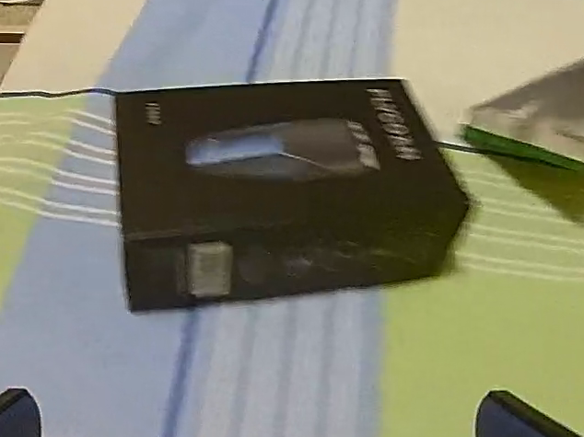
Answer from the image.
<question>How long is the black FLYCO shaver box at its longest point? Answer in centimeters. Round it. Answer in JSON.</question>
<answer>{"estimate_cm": 12}</answer>
